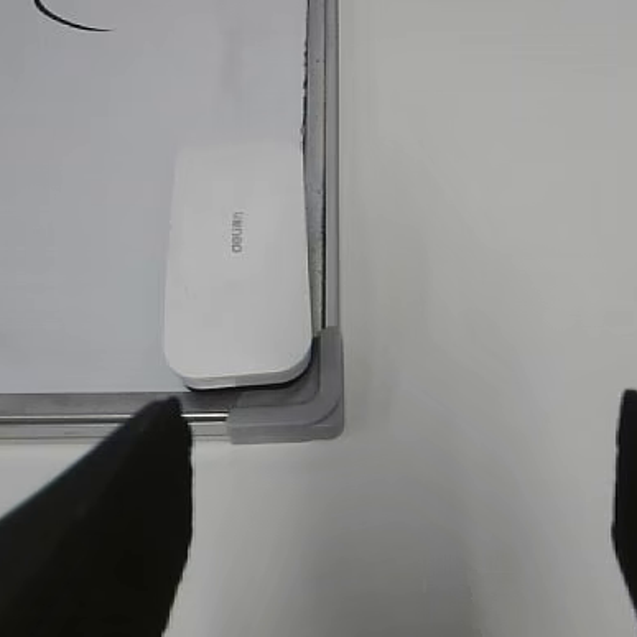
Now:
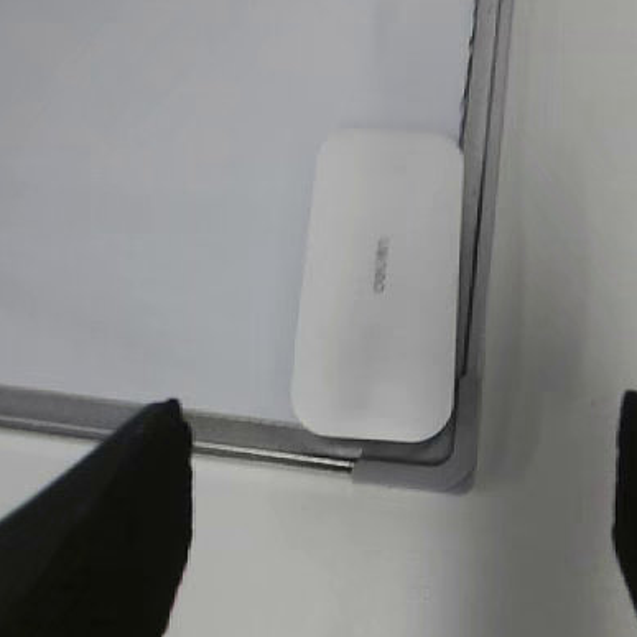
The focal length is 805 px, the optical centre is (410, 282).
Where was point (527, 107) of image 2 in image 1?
[357, 134]
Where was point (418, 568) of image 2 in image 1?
[299, 505]
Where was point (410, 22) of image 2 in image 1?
[251, 79]
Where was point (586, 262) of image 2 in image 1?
[422, 240]
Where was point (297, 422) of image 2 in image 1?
[170, 390]
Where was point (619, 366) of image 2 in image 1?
[462, 314]
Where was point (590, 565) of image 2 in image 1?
[459, 477]
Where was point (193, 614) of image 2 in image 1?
hidden
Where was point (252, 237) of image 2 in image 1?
[118, 247]
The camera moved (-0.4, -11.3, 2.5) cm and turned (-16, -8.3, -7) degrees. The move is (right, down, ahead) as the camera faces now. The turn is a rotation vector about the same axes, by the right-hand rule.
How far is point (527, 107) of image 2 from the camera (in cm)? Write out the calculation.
Match in image 1: (357, 134)
Lens distortion: small
With the camera's turn undone = (357, 134) rotated by (16, 8.3, 7) degrees = (510, -117)
Disparity in y = -117 - 107 = -224 px
Pixels from centre = -117 - 282 = -399 px
Depth = (focal length * move down - pixels from centre * move ahead) / disparity = (805 * (-11.3) - (-399) * 2.5) / (-224) = (-9096.5 - (-997.5)) / (-224) = -8099 / (-224) = 36.2 cm
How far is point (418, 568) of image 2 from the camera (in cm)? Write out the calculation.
Match in image 1: (299, 505)
Lens distortion: small
With the camera's turn undone = (299, 505) rotated by (16, 8.3, 7) degrees = (407, 266)
Disparity in y = 266 - 568 = -302 px
Pixels from centre = 266 - 282 = -16 px
Depth = (focal length * move down - pixels from centre * move ahead) / disparity = (805 * (-11.3) - (-16) * 2.5) / (-302) = (-9096.5 - (-40)) / (-302) = -9056.5 / (-302) = 30.0 cm
